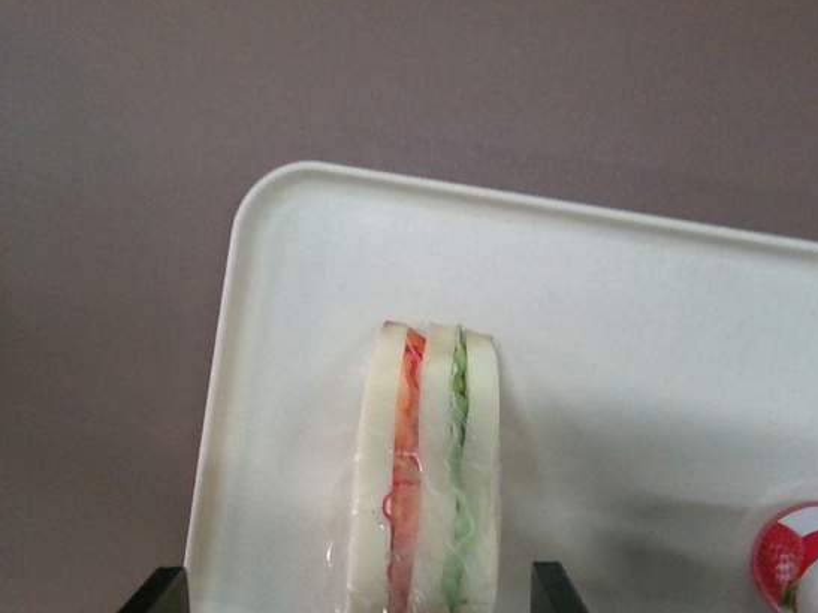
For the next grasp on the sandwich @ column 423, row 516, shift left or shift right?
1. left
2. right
2.
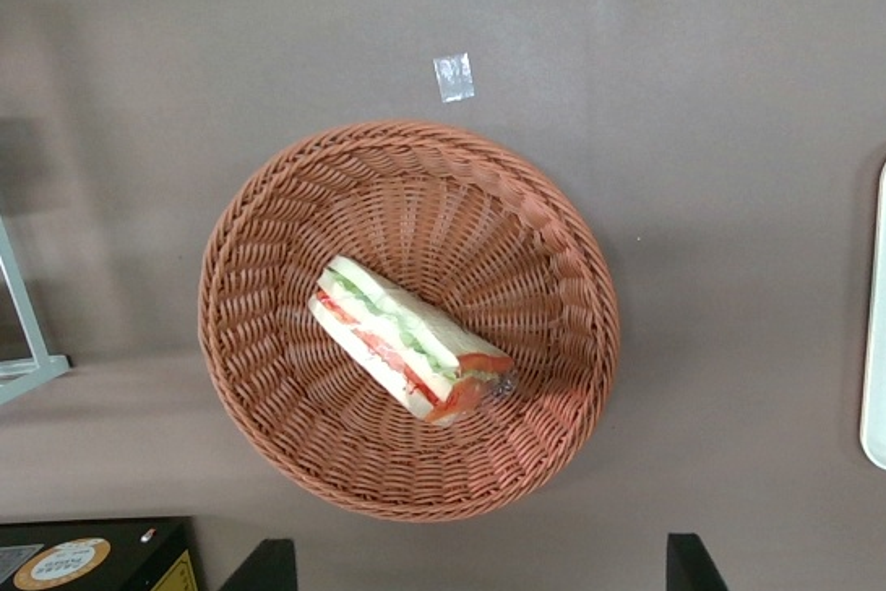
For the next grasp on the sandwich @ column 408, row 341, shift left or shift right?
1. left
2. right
1.
